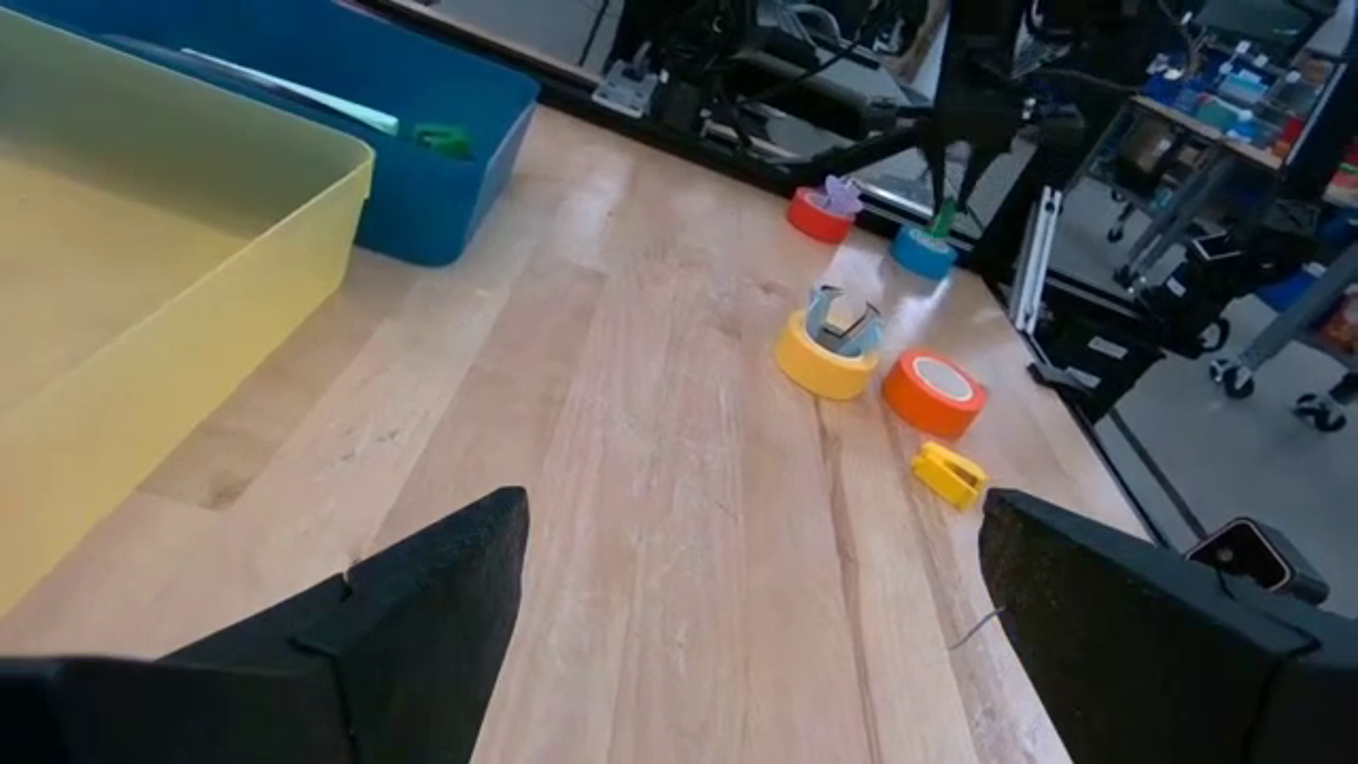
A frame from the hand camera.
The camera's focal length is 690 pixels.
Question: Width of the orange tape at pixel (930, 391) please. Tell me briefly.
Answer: Something like 6.0 cm.

